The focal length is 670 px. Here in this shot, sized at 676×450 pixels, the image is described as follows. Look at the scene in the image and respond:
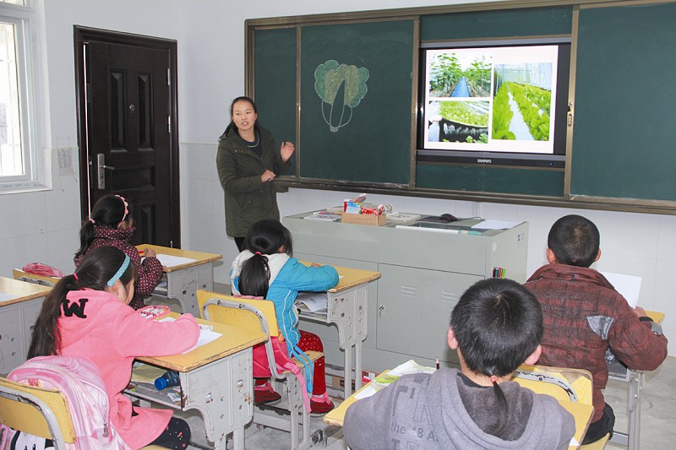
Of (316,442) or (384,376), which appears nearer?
(384,376)

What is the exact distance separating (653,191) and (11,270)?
4.42 meters

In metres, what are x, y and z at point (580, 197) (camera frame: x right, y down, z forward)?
(1.58, -0.18, 4.40)

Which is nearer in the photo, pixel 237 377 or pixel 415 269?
pixel 237 377

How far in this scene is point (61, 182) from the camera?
5.16 metres

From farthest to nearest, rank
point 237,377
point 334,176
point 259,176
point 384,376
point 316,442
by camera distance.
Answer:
point 334,176
point 259,176
point 316,442
point 237,377
point 384,376

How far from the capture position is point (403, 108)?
4.97m

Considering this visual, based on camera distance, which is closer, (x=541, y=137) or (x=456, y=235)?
(x=456, y=235)

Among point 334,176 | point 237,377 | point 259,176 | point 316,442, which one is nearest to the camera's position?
point 237,377

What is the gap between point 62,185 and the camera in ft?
17.0

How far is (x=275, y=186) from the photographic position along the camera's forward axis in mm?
4688

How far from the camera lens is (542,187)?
4.55 metres

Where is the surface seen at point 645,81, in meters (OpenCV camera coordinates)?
(1.89, -0.88, 4.14)

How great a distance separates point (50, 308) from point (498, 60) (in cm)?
346

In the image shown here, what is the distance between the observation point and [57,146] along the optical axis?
16.9 feet

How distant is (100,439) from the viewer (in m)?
1.87

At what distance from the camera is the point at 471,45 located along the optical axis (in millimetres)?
4664

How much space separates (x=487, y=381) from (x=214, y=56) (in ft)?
17.1

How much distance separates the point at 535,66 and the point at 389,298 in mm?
1876

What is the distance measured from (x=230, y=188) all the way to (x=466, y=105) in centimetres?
175

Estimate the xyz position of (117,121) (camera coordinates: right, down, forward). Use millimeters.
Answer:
(-1824, -854, 5586)

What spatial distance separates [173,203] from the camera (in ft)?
20.5

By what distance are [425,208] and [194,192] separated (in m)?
2.33
